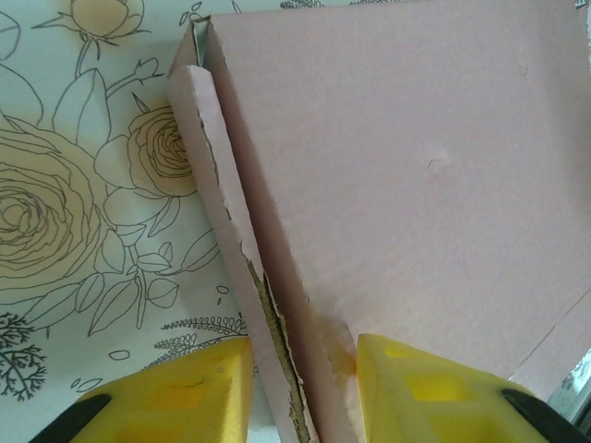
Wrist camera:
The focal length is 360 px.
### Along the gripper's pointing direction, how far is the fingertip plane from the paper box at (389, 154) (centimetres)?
3.1

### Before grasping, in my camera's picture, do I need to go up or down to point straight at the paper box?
up

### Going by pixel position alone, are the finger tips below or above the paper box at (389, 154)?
Below

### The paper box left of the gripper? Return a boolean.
False

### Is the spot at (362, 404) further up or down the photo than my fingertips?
Down

